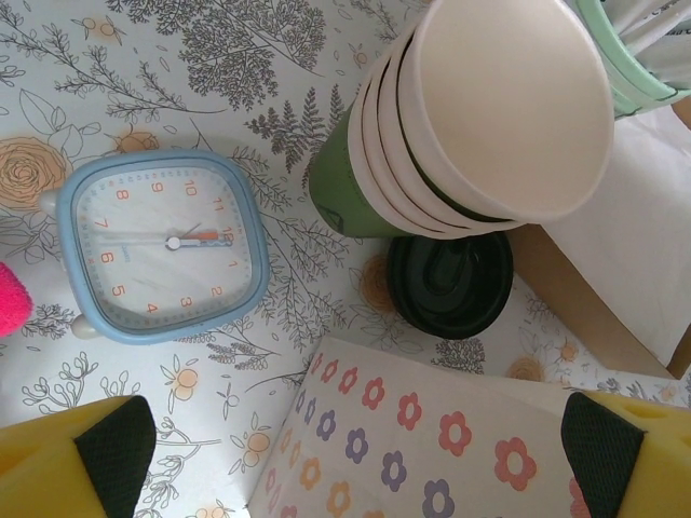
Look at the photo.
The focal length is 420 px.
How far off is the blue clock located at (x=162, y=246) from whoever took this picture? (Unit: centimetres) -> 20.8 cm.
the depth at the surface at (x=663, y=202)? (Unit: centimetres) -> 35.1 cm.
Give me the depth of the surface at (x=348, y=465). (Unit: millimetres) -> 175 mm.
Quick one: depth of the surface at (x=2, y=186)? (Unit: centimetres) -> 21.2 cm.
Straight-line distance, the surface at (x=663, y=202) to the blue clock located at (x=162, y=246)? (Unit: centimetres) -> 38.8 cm.
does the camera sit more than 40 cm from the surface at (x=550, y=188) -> No.
